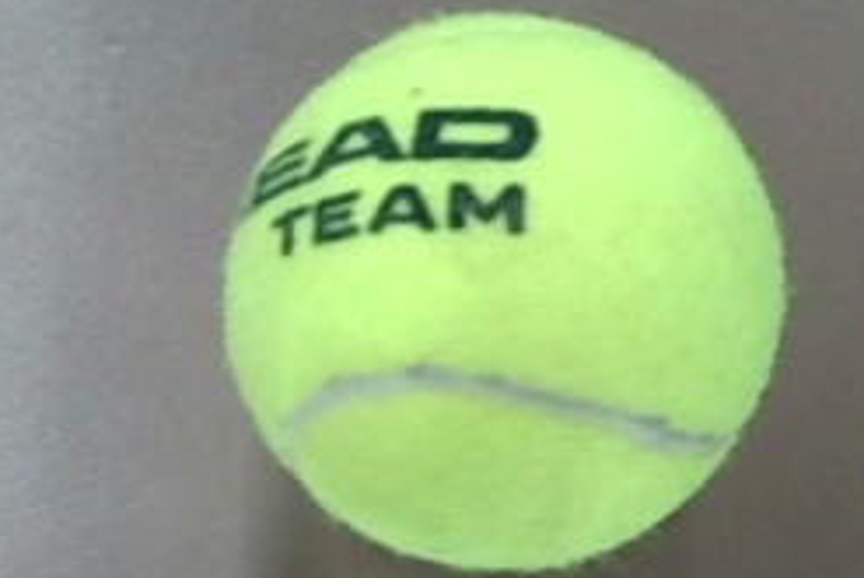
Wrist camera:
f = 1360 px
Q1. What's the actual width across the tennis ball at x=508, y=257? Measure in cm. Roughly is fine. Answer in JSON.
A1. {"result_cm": 6}

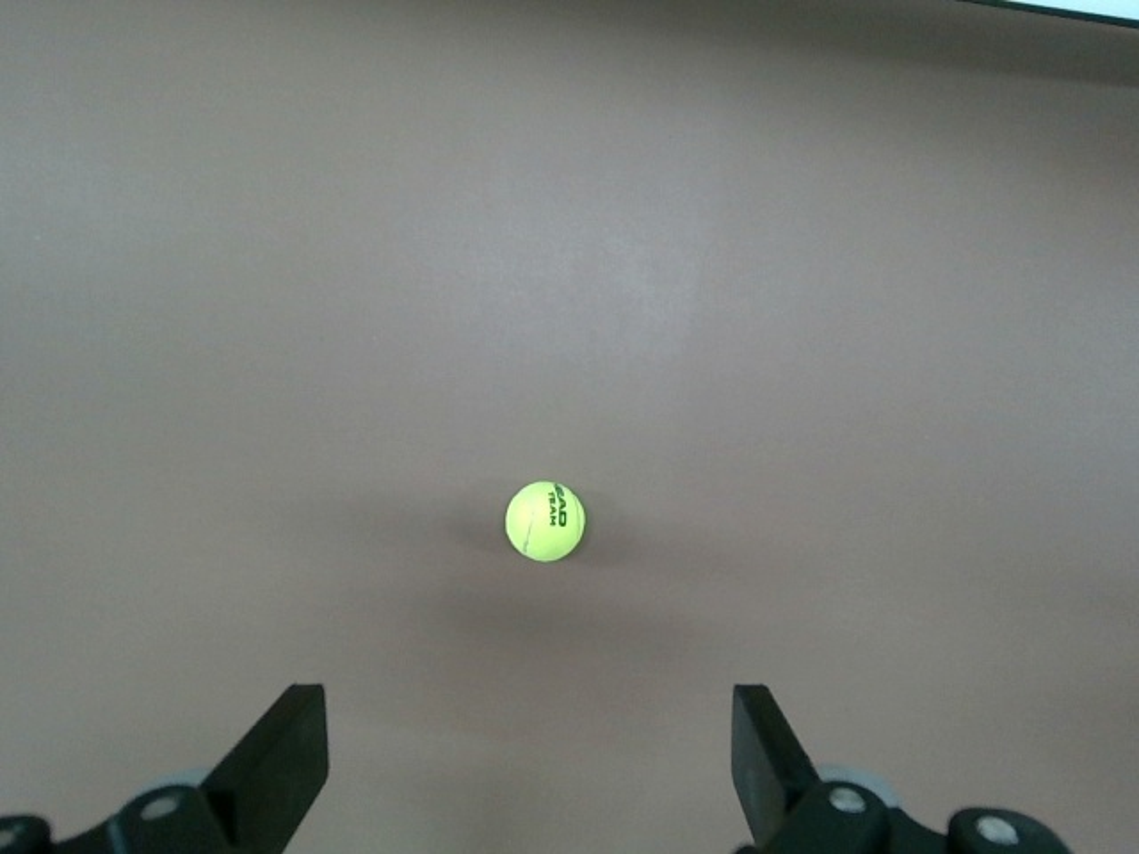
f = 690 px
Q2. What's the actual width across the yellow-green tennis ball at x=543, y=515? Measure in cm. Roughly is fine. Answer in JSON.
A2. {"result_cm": 6}

